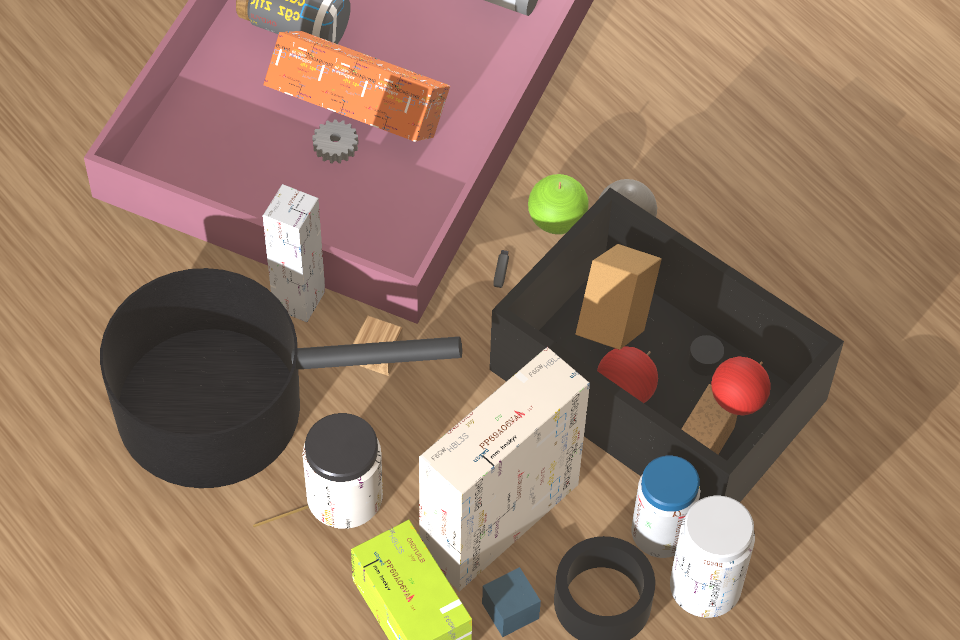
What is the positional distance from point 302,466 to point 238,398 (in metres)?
0.11

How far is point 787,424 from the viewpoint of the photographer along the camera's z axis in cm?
235.7

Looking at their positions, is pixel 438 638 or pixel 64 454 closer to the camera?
pixel 438 638

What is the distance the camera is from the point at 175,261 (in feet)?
8.30

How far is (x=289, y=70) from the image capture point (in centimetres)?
257.9

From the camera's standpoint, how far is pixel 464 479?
7.074 feet

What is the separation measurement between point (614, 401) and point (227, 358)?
0.43 meters

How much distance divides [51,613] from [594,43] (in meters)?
0.93

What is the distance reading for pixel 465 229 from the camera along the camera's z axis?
8.346 feet

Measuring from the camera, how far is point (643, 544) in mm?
2335

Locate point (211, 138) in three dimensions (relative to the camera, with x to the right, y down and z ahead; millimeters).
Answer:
(-305, -206, 2616)

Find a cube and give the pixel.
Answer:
[511,602]

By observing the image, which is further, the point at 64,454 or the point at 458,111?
the point at 458,111

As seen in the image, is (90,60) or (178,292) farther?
(90,60)

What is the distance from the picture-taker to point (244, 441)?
232.0cm

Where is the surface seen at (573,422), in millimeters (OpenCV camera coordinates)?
(91, 100, 2253)

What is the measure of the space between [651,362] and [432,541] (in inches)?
12.18

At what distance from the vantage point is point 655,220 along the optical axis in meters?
2.42

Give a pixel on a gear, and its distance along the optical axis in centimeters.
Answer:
(335,148), 259.4 centimeters
